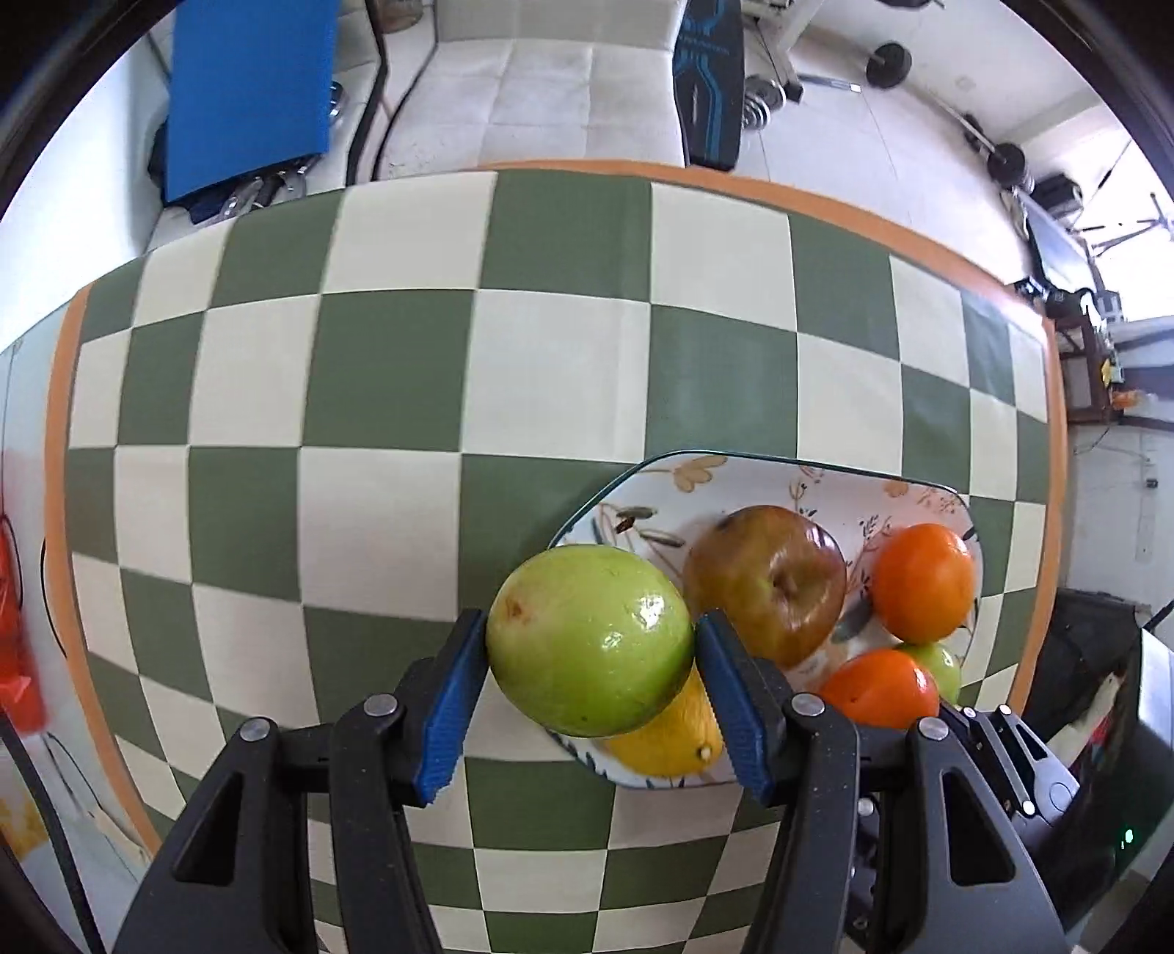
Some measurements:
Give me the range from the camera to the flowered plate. 18.4 cm.
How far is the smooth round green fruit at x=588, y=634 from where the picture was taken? 9.2 cm.
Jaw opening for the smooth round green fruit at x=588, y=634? 5.0 cm.
